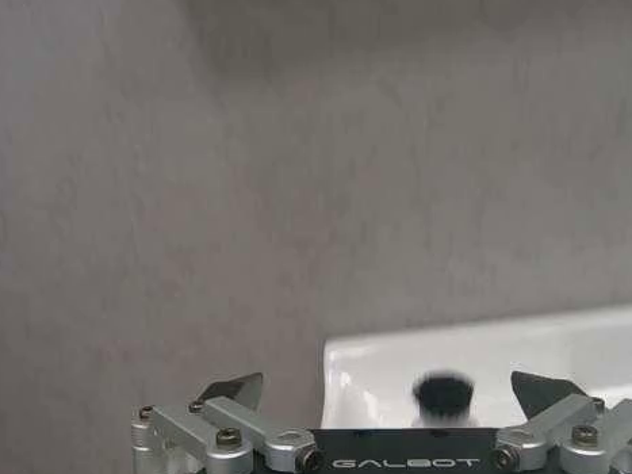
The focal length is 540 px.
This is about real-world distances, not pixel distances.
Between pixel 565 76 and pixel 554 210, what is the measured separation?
4.19 inches

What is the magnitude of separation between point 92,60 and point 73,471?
44.5 cm

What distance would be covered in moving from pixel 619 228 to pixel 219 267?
1.144 feet

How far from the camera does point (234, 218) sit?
0.468 meters

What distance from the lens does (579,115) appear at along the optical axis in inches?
15.69

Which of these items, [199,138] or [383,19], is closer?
[383,19]

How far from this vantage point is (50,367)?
55.3 centimetres

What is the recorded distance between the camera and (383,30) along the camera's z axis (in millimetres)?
399

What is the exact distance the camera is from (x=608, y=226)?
16.68 inches

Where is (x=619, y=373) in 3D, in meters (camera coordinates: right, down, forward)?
(0.266, 0.119, 0.435)

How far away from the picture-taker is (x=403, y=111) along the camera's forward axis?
41.7 cm

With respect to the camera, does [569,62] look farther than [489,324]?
No

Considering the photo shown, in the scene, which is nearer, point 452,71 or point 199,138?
point 452,71

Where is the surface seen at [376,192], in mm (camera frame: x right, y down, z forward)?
(52, -37, 442)

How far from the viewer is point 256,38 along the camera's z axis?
0.416 m

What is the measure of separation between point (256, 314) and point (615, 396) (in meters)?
0.332

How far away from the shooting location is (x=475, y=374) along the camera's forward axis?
1.458ft
